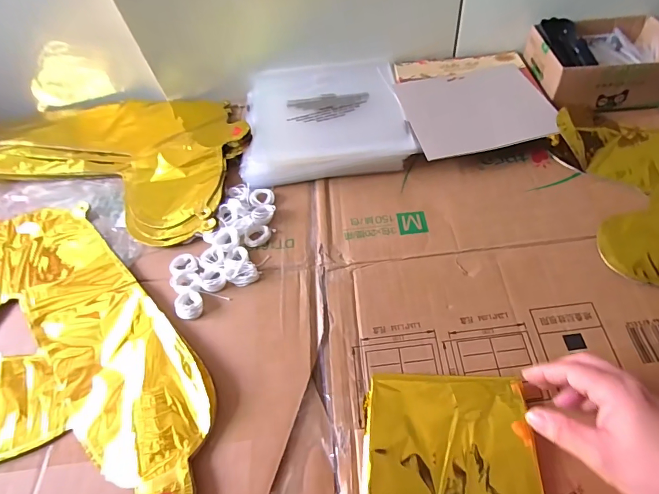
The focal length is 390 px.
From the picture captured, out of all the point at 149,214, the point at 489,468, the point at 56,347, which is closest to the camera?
the point at 489,468

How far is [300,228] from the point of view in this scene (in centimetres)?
47.3

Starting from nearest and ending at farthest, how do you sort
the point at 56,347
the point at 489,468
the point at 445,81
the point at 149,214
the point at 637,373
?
the point at 489,468
the point at 637,373
the point at 56,347
the point at 149,214
the point at 445,81

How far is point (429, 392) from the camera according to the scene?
337 millimetres

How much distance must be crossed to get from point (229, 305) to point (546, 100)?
0.488 meters

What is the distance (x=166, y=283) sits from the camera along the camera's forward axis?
1.452 ft

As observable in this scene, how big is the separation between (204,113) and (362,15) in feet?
1.048

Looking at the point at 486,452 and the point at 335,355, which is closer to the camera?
the point at 486,452

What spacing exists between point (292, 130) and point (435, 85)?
0.223m

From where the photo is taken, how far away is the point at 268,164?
500 mm

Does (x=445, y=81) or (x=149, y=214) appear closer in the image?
(x=149, y=214)

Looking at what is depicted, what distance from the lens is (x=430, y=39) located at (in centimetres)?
63.6

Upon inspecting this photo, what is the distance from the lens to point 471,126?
0.490 metres

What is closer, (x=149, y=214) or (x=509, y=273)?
(x=509, y=273)

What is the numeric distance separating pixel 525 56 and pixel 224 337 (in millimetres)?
591

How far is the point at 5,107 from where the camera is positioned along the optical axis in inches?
35.49

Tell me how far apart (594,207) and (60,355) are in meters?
0.600

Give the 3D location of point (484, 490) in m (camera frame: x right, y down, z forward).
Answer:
(0.123, 0.192, 0.295)

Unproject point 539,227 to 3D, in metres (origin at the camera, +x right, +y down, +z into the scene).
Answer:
(0.244, -0.023, 0.428)

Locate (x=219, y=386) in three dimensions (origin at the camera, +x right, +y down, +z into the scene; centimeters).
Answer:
(-10.1, 13.2, 38.0)

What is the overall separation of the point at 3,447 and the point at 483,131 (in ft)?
1.928

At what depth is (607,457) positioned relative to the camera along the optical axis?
0.234 m

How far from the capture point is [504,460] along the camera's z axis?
30.2cm
